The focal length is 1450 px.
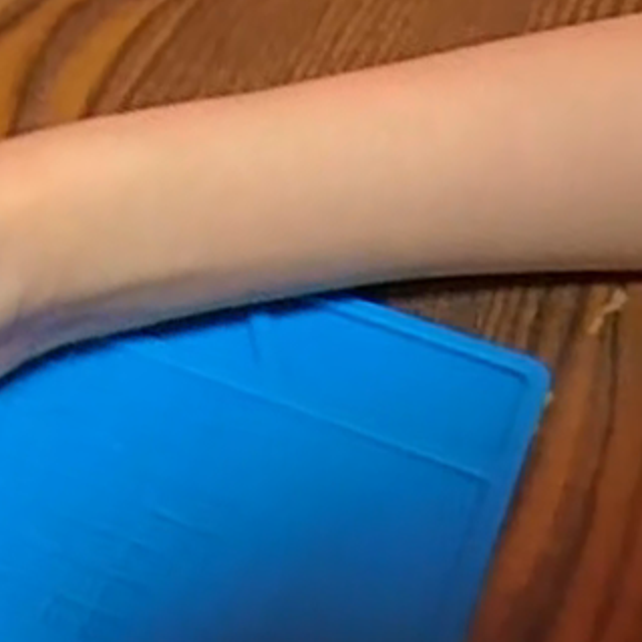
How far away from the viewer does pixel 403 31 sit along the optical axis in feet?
1.341

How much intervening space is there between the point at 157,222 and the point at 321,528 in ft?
0.228

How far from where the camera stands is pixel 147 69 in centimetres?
38.9

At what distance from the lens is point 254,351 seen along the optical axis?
324 millimetres

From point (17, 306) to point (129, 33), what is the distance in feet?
0.468

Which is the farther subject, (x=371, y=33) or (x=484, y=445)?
(x=371, y=33)

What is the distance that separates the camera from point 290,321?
0.329m

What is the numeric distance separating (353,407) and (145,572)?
5.8 cm

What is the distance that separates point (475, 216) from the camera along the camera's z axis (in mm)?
314

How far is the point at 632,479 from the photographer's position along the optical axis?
315 millimetres

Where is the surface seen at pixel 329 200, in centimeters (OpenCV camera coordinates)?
(0.2, -2.5, 30.0)

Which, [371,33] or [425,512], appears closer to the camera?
[425,512]

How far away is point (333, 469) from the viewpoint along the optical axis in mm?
306

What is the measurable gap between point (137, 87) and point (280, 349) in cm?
9.8

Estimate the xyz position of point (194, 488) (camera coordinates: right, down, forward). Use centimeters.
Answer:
(-2.6, 3.4, 30.1)

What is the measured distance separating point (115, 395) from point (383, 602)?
73 mm

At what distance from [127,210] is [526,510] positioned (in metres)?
0.102

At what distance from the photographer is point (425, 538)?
0.298 metres

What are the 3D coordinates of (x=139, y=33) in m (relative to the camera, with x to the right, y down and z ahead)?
(-0.051, -0.081, 0.402)

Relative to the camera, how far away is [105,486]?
0.299m
